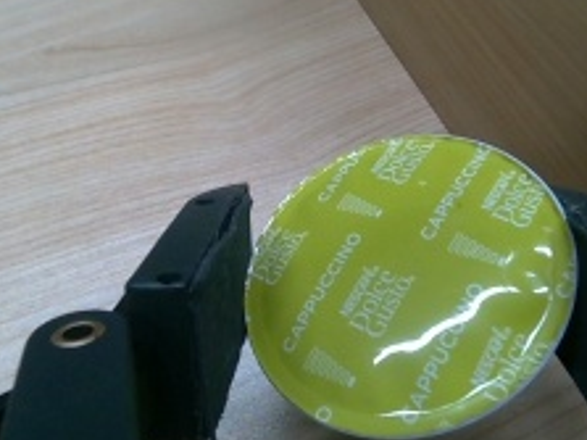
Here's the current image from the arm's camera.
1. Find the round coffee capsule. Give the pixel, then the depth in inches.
(411, 283), 3.0in
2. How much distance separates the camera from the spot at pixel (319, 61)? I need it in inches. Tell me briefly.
7.2in.
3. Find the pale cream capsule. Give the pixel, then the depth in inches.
I don't see the pale cream capsule anywhere in the frame.
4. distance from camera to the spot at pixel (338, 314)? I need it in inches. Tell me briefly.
Roughly 3.1in from the viewpoint.
